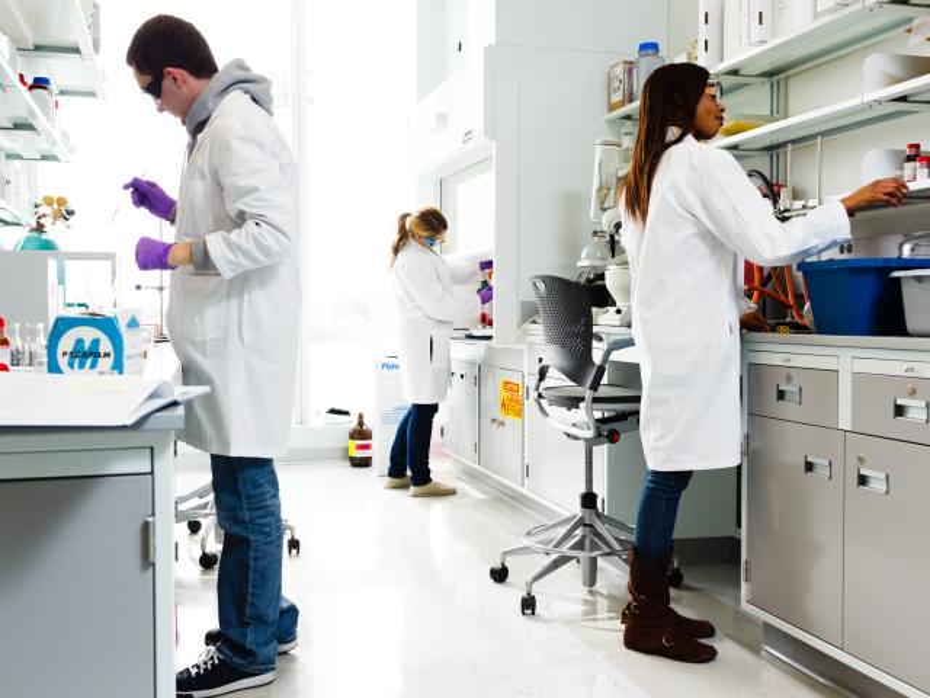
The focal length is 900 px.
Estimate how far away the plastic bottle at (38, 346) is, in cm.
199.6
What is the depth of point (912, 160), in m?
2.43
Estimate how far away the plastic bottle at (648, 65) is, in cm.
376.2
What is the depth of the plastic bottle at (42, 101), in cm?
307.5
